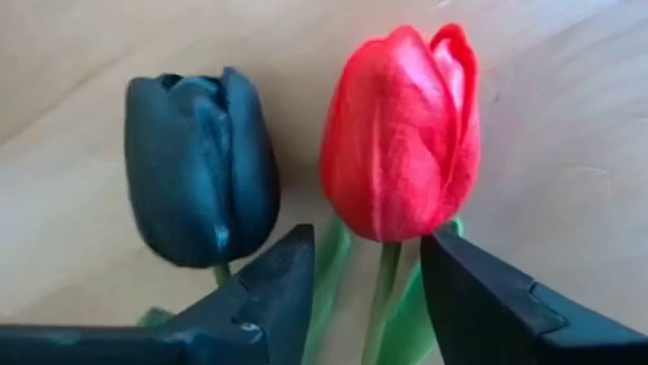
How far off is the red tulip at (400, 149) from whoever took this picture?
a. 8 centimeters b. 5 centimeters
Answer:
a.
How far off is the near-black tulip at (200, 156) from whoever took this picture?
a. 9 centimeters b. 5 centimeters c. 2 centimeters d. 1 centimeter
Answer:
a.
The near-black tulip at (200, 156) — how wide is it in reality?
a. 2 centimeters b. 5 centimeters c. 3 centimeters d. 1 centimeter
Answer:
c.
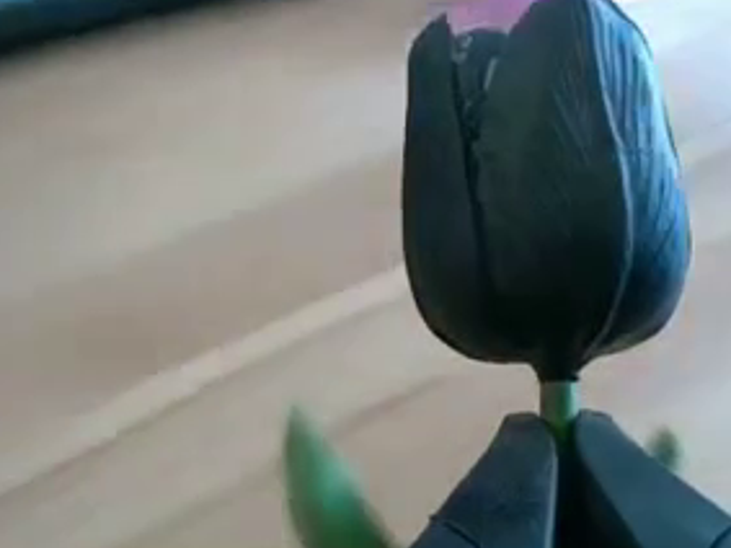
How far off is the near-black tulip from whoever took this picture?
a. 6 centimeters b. 18 centimeters c. 3 centimeters d. 10 centimeters
Answer:
d.
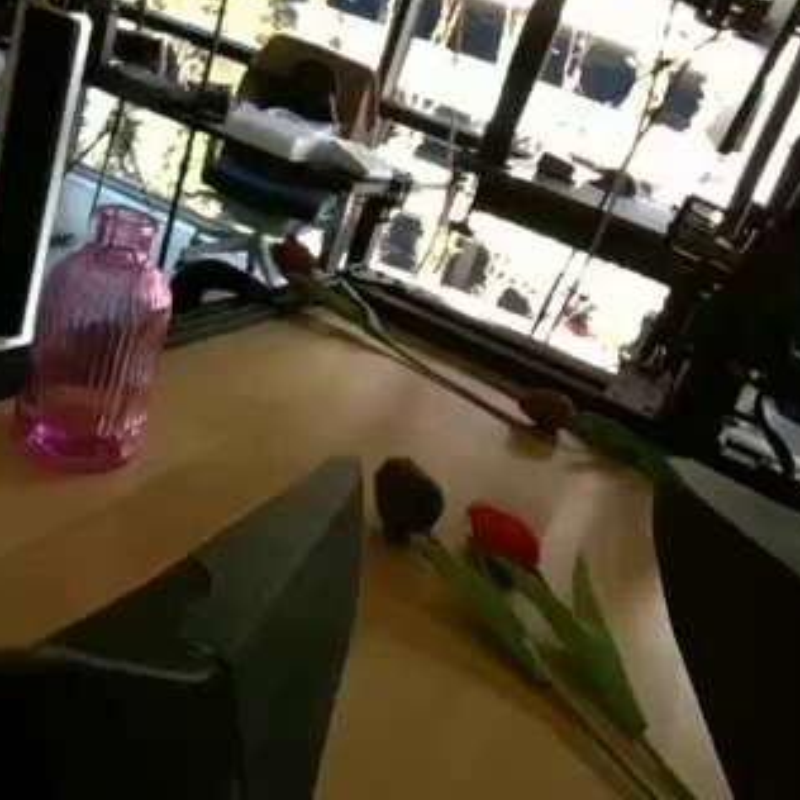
How far off is the red tulip at (500, 532) from whoever took this picture?
a. 75 centimeters b. 45 centimeters
Answer:
b.
